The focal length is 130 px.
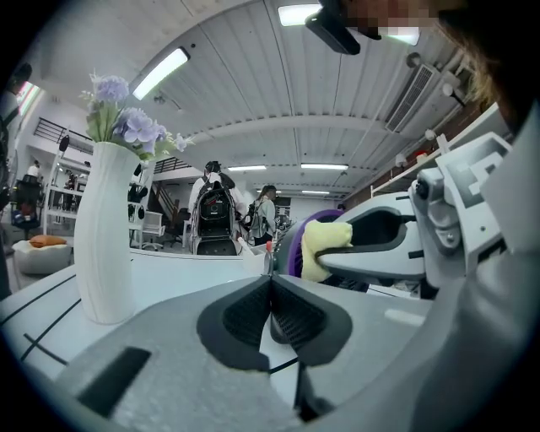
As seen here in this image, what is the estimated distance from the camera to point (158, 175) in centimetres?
501.7

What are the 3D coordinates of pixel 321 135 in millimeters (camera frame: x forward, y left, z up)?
(2404, -1112, 1661)

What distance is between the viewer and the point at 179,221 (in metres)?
3.311

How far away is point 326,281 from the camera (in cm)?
13.7

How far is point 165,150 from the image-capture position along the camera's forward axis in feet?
0.578

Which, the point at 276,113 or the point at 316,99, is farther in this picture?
the point at 276,113

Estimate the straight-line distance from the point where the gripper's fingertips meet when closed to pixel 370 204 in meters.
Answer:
0.120

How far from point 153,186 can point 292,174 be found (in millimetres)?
6664

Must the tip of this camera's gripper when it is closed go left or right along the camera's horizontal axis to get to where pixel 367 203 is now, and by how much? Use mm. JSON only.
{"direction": "right", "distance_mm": 101}

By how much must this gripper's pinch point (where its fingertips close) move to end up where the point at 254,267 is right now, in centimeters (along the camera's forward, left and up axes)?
(27.2, 5.5, -12.2)

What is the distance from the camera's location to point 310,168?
3.927 meters

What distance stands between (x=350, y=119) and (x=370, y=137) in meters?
0.833

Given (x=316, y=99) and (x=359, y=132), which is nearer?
(x=316, y=99)

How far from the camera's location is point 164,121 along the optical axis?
78.22 inches

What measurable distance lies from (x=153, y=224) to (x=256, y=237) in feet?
8.126

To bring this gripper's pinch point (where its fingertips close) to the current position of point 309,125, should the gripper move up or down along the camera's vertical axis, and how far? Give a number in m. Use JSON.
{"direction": "up", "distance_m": 1.621}

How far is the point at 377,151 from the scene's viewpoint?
95.53 inches

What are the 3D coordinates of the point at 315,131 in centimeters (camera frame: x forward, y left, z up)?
(230.8, -96.6, 168.8)

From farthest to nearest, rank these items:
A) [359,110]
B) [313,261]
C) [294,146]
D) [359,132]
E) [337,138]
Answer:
[294,146] → [337,138] → [359,132] → [359,110] → [313,261]

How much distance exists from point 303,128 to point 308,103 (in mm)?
632

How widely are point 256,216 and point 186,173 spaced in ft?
15.257

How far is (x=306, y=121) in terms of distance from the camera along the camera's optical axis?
6.325ft

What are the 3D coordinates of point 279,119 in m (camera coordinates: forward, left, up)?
(2.032, -0.188, 1.702)

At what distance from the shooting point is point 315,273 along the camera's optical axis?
0.133 metres

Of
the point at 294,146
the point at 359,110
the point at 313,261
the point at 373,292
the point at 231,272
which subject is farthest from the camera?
the point at 294,146

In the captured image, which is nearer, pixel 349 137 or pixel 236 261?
pixel 236 261

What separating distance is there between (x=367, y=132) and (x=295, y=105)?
1.381 m
